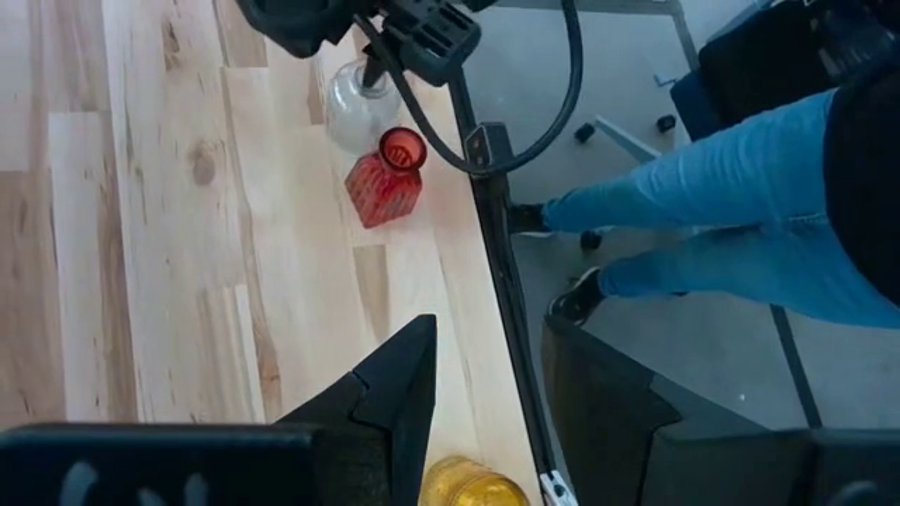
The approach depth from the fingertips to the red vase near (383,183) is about 28 cm.
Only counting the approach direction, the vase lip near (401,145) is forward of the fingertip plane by 26 cm.
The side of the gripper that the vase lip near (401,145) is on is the left.
